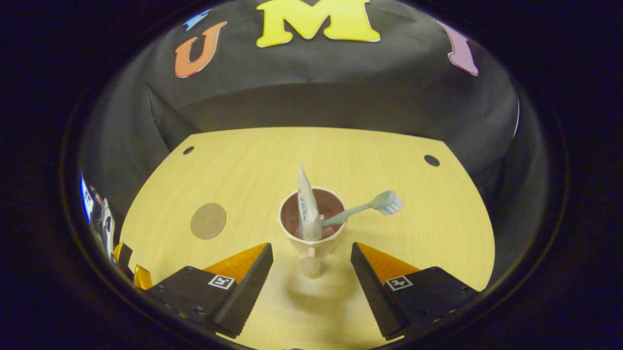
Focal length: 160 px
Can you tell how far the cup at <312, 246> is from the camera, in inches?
It's roughly 6 inches from the lens.
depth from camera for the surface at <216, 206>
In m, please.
0.28 meters.
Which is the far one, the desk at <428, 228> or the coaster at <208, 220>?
It would be the coaster.
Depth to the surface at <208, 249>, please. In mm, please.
Looks like 217 millimeters.
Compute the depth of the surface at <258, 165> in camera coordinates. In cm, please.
Around 37 centimeters.
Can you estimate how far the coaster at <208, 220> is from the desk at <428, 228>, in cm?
44 centimeters
